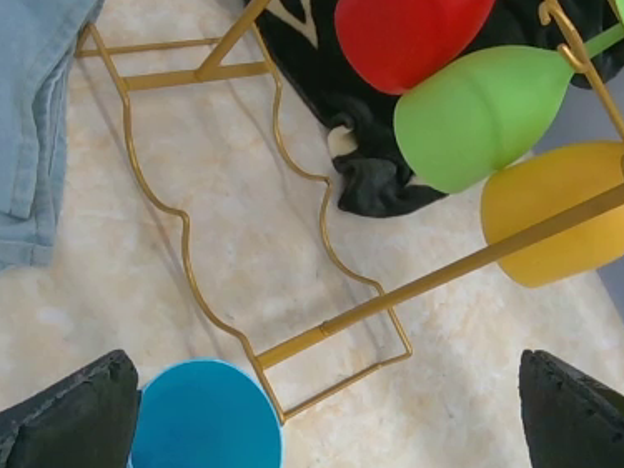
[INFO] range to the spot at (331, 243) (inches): 24.2
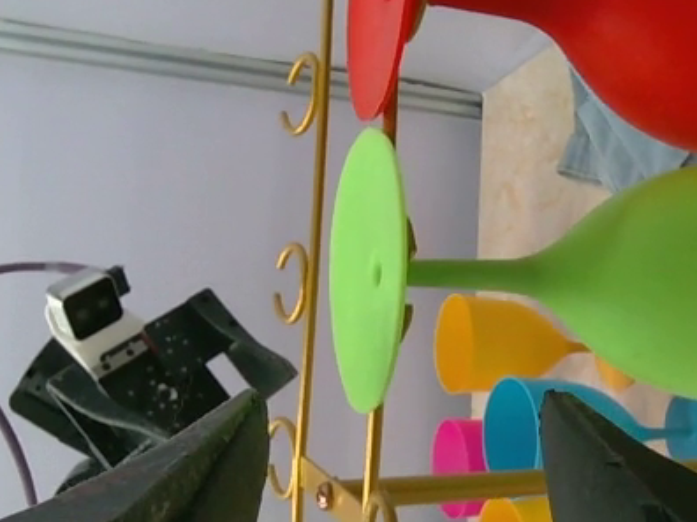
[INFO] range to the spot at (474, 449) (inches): 20.9
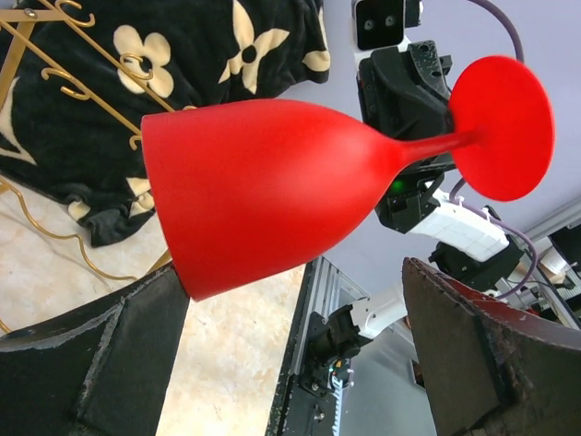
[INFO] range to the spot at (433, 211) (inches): 17.1
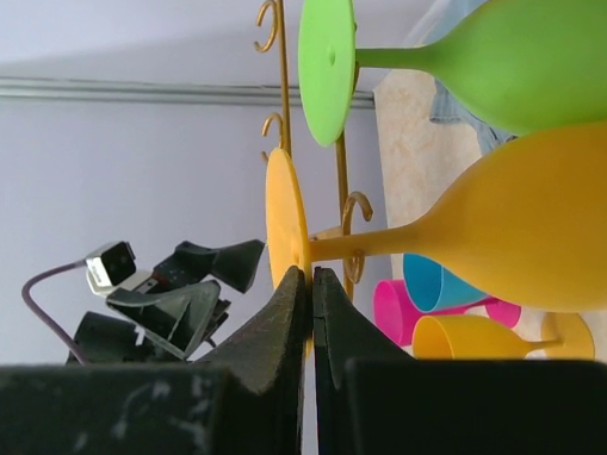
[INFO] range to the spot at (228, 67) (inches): 34.9
